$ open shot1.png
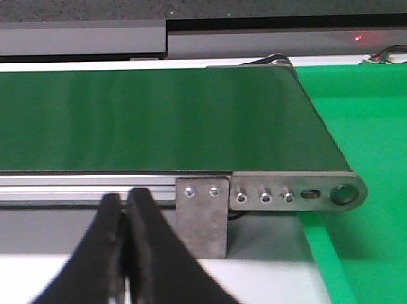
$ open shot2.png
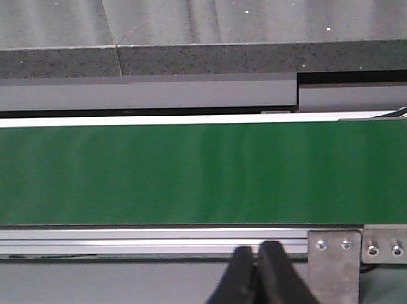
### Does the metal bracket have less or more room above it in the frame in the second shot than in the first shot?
More.

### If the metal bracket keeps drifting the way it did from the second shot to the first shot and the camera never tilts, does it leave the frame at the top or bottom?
Top.

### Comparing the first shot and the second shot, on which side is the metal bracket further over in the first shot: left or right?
Left.

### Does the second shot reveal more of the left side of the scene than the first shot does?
Yes.

